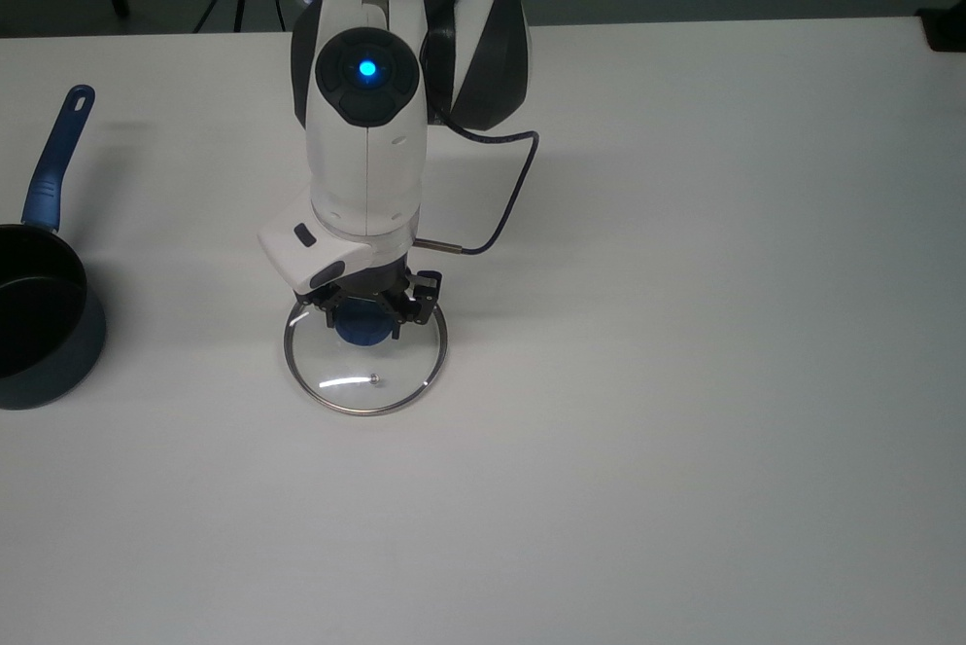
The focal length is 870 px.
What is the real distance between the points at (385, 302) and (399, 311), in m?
0.028
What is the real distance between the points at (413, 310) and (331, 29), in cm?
29.8
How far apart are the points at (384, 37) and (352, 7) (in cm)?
7.0
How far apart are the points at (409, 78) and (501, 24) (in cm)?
11.0
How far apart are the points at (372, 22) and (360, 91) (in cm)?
7.8
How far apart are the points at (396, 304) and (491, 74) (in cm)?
25.2
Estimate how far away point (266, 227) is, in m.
0.686
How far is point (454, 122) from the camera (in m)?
0.676
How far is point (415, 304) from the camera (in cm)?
83.7
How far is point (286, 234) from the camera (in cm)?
68.0
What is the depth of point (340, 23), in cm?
60.8
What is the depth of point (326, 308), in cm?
83.8
